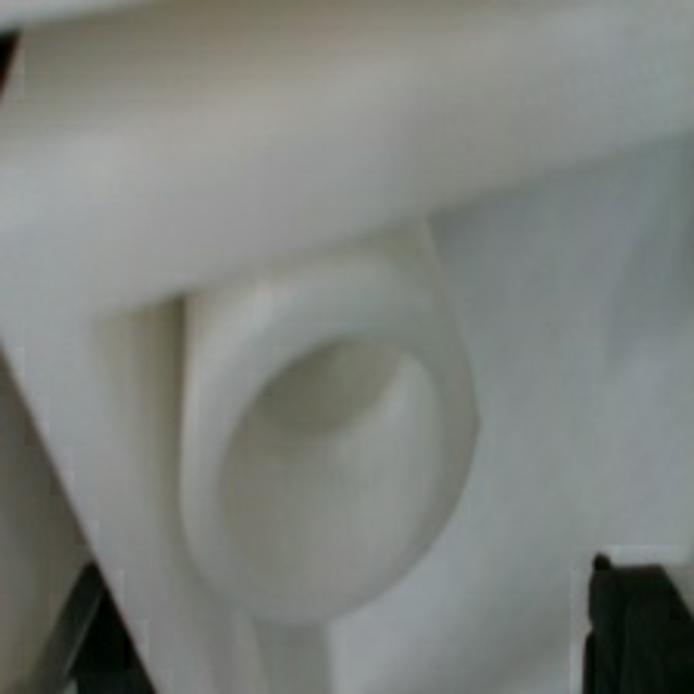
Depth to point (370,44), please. 4.0cm
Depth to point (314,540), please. 6.6cm
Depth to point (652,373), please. 10.4cm
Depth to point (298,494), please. 6.7cm
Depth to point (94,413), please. 4.6cm
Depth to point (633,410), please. 10.9cm
